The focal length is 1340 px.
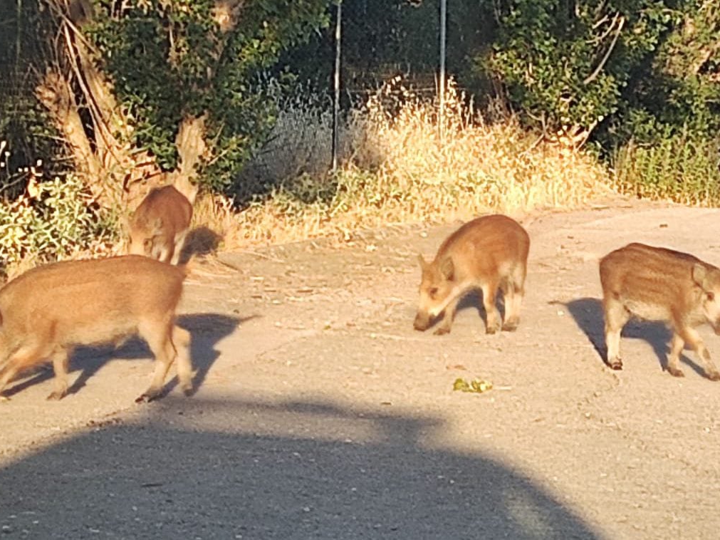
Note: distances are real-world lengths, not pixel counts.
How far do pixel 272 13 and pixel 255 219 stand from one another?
2.68 meters

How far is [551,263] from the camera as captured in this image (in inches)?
551

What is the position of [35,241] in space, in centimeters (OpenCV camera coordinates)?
(-279, -24, 1162)

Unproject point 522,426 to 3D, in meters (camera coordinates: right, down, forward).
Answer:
(0.92, 0.89, 7.63)

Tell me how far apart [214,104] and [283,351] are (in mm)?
4399

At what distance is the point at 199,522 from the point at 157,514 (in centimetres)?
21

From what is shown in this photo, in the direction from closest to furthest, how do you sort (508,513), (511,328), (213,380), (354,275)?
(508,513) → (213,380) → (511,328) → (354,275)

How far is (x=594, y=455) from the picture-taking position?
23.2 feet

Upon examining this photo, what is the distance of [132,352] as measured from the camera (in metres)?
9.30

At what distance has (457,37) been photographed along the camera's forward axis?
80.7 ft

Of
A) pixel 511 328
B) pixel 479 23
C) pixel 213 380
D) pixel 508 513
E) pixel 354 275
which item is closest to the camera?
pixel 508 513

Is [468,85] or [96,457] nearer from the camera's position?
[96,457]

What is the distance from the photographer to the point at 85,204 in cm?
1329

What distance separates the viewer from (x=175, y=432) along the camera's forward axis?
287 inches

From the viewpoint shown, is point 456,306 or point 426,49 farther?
point 426,49

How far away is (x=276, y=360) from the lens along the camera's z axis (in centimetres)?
920

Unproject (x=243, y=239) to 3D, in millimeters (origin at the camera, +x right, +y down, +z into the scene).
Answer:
(-1248, -331, 14377)

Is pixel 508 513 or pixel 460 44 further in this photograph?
pixel 460 44

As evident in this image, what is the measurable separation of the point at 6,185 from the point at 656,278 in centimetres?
671

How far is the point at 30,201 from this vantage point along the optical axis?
42.6 feet

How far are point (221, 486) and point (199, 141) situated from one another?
7.62 m

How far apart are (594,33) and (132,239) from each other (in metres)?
12.2

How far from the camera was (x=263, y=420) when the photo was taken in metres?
7.59
